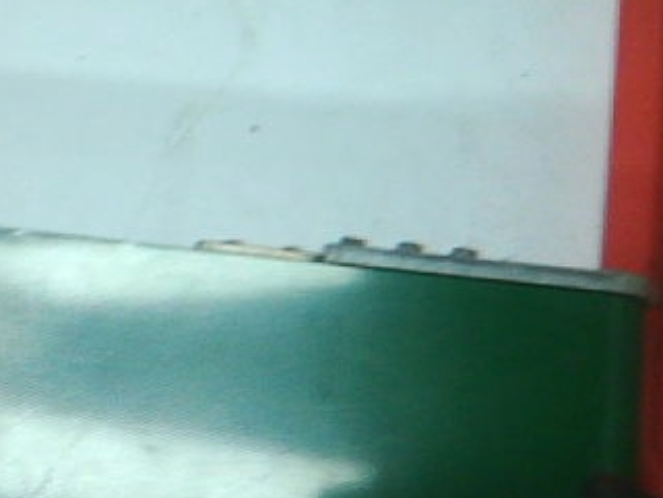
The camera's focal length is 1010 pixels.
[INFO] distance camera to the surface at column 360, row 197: 12.9 in
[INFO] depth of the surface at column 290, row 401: 9.7 in
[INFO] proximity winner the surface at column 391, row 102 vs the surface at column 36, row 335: the surface at column 36, row 335
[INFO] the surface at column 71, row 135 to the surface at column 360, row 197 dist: 4.0 in
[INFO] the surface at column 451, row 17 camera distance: 13.6 in
